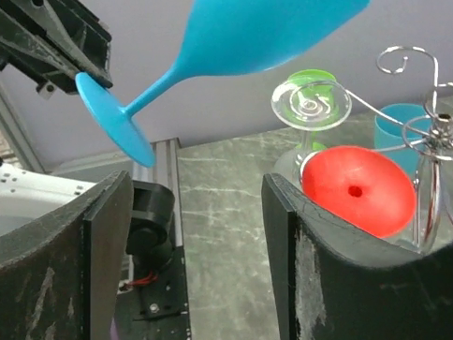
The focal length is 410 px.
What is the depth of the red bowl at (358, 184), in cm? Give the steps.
Physical span ≈ 7.6 cm
Edge pixels: (310, 158), (413, 214)
Span in pixels = √((413 − 310)² + (214 − 158)²) = 117 px
Depth = focal length × physical span ÷ span in pixels = 410 × 7.6 ÷ 117 = 26.6 cm
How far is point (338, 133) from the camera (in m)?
0.824
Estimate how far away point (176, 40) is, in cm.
73.8
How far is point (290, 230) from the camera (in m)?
0.093
